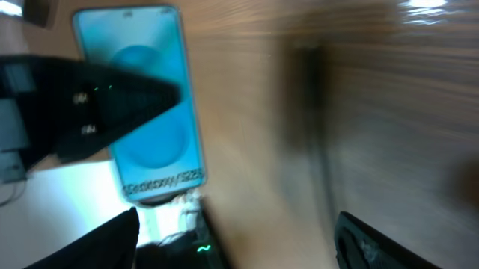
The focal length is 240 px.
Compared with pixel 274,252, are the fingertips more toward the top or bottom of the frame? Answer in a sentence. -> The fingertips are closer to the top edge than pixel 274,252.
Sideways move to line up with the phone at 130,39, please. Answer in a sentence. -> The TCP must translate sideways to align with the phone at 130,39, by 71 mm left.
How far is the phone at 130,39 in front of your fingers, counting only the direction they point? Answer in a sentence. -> In the pointing direction, the distance still to close between the jaws and the phone at 130,39 is 98 mm.
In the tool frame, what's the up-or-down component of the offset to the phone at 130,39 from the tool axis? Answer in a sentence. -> According to the wrist camera, the phone at 130,39 sits relative to the claw's center line at 61 mm up.
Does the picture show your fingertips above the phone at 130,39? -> No.
